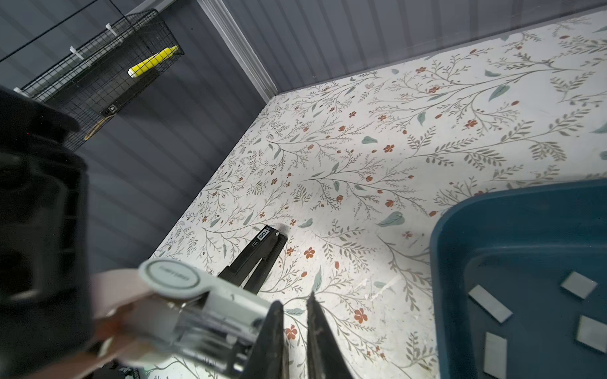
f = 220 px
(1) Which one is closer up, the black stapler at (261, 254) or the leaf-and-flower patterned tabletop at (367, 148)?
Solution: The black stapler
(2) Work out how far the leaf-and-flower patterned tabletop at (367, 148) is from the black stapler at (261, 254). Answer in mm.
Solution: 243 mm
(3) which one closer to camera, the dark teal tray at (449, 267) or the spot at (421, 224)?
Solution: The dark teal tray at (449, 267)
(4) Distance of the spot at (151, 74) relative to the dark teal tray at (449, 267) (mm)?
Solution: 590 mm
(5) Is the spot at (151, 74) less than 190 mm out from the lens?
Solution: No
